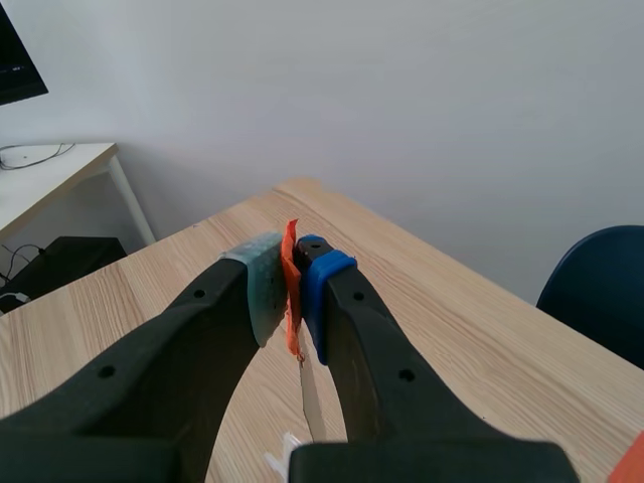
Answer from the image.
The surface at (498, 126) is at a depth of 87.9 cm.
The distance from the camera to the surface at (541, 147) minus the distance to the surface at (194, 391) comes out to 80.4 cm.
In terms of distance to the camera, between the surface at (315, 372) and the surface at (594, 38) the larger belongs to the surface at (594, 38).
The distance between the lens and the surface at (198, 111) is 102.6 cm.
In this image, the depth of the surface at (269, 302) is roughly 11.5 cm.
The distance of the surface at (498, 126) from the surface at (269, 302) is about 90.5 cm.
